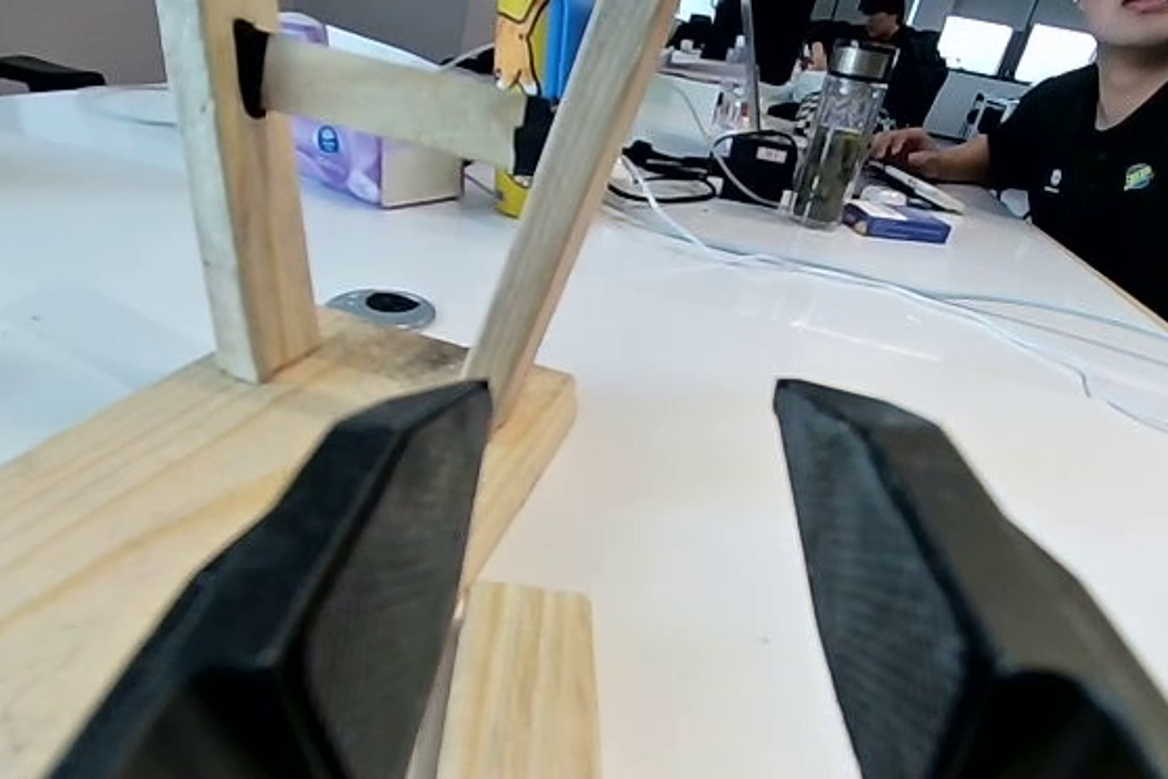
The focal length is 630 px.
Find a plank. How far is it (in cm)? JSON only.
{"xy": [518, 761], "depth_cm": 13.5}
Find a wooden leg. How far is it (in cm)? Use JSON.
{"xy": [578, 174], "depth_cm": 19.3}
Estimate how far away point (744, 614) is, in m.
0.203
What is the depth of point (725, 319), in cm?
42.6
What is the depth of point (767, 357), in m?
0.382
